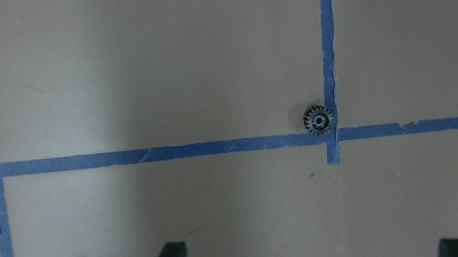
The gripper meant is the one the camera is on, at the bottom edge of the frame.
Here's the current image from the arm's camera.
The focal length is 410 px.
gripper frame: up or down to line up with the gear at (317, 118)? Up
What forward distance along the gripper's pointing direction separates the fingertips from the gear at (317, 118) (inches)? 6 in
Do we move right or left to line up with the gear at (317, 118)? Right
